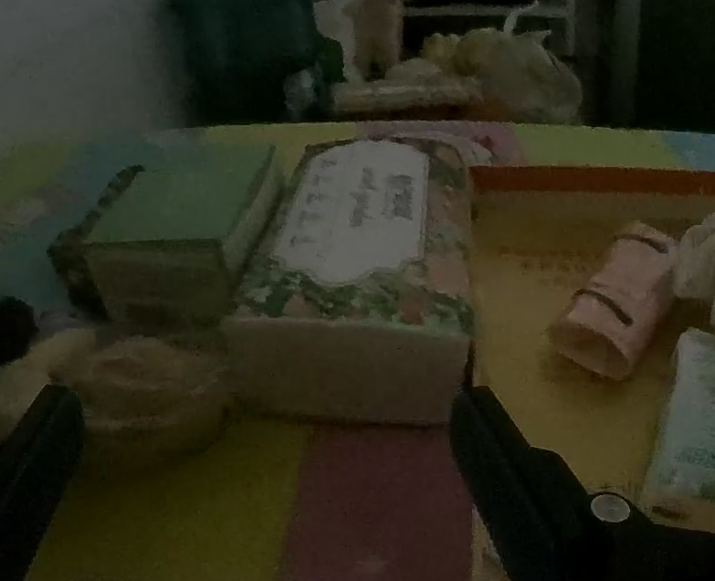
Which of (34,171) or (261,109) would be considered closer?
(34,171)

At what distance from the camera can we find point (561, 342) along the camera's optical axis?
0.737ft

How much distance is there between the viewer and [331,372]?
19.5 centimetres

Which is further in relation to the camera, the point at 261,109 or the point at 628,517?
the point at 261,109

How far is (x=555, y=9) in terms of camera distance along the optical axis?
1.68m

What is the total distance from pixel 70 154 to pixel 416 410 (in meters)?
0.41

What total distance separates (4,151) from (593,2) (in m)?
1.98

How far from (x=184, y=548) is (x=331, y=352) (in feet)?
0.28

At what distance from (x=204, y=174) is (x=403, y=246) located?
10.2cm

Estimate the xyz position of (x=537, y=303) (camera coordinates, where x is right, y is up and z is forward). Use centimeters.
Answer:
(8.6, -0.7, 25.8)

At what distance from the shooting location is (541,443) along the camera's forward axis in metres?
0.20

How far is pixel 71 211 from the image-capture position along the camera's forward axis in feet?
1.21

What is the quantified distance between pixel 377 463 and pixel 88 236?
148mm

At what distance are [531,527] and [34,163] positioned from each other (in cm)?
51.5

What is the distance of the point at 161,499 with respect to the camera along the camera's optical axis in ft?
0.62

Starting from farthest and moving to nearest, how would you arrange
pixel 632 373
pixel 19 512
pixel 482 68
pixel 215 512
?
pixel 482 68
pixel 632 373
pixel 215 512
pixel 19 512

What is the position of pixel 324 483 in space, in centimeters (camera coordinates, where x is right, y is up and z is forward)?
(-1.0, -7.0, 19.6)

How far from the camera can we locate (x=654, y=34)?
153.0 cm

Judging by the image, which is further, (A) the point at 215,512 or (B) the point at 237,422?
(B) the point at 237,422

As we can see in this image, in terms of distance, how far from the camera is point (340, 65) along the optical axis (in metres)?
1.22

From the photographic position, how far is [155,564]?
17.0 centimetres

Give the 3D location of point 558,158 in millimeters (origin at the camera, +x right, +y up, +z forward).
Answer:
(145, 90, 376)

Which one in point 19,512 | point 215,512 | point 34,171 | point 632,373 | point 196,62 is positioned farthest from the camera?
point 196,62
